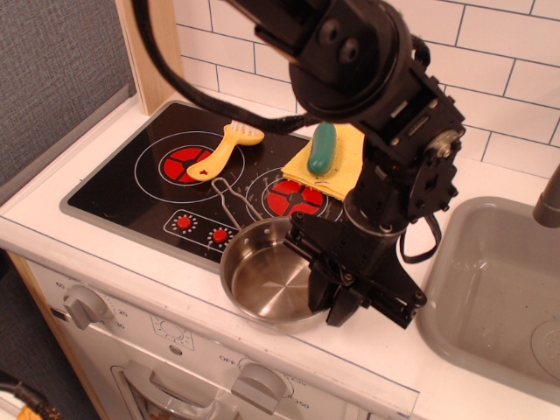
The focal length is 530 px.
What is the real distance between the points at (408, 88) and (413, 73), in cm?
0.6
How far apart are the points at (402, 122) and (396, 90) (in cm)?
4.1
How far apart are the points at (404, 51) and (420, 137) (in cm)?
6.1
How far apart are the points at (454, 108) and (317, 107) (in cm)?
7.2
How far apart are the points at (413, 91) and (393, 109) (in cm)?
1.1
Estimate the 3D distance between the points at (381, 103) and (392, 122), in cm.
4.4
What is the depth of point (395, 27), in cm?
20.0
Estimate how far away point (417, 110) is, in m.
0.232
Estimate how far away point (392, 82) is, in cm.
19.2
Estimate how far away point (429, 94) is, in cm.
23.1
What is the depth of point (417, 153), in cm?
25.4
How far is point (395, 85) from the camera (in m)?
0.194
